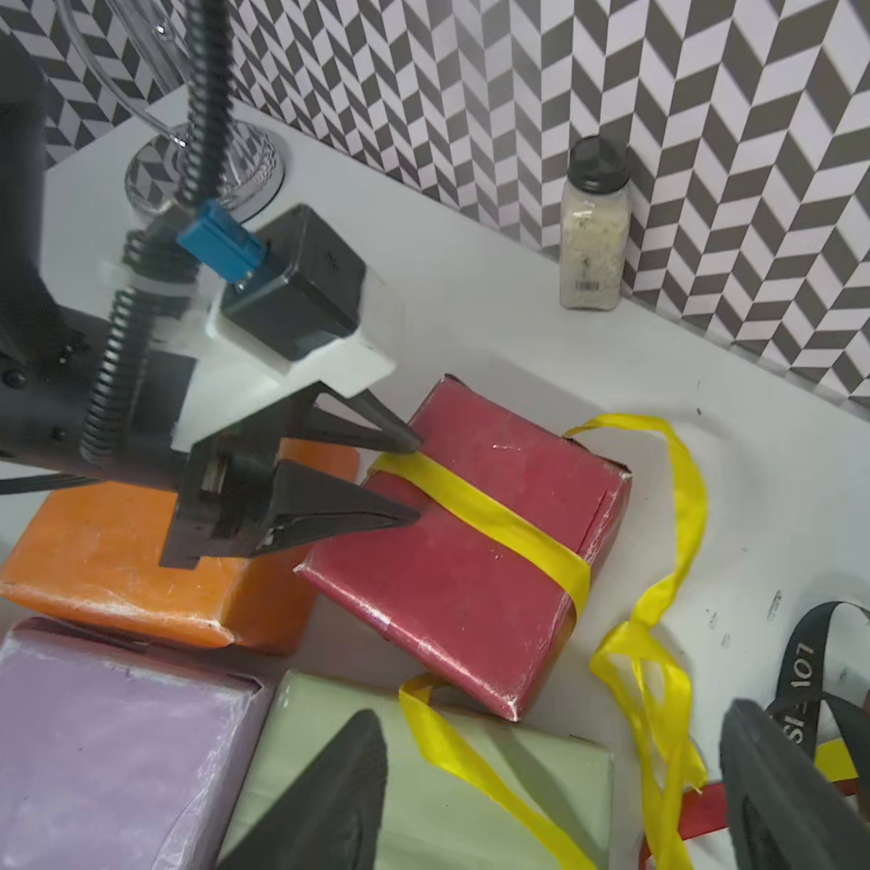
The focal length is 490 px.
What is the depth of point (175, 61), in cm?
60.3
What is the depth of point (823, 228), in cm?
33.2
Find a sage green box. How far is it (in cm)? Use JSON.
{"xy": [447, 829], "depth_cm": 21.8}
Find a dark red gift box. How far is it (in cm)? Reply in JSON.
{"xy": [447, 593], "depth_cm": 25.5}
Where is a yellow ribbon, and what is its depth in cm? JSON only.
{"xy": [660, 717], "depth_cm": 29.5}
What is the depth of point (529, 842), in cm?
21.5
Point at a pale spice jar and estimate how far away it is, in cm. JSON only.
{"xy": [597, 173], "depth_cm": 35.2}
